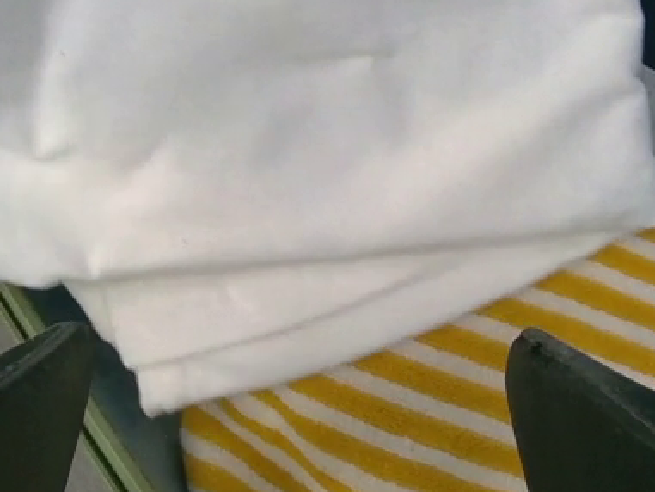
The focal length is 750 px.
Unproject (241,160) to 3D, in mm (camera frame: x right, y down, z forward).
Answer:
(-28, -27, 238)

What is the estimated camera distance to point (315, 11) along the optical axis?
0.22 meters

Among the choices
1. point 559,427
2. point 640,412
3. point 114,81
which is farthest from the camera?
point 114,81

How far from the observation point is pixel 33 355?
0.12 meters

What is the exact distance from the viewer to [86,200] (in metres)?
0.23

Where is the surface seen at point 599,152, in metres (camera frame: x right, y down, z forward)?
(0.090, -0.031, 0.250)

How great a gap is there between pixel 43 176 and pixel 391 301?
0.12 meters

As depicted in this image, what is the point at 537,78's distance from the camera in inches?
9.65

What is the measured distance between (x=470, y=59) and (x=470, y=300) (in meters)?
0.08

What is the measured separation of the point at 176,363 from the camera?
0.827 feet

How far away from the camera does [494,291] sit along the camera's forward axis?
26.1 cm

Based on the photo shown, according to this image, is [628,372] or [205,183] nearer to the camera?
[205,183]

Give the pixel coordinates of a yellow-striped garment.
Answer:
(447,467)

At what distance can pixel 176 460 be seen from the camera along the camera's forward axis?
27.4 cm

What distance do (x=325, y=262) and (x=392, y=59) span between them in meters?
0.07

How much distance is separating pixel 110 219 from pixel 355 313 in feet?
0.28

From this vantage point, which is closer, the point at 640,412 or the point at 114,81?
the point at 640,412

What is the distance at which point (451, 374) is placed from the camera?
0.26 m
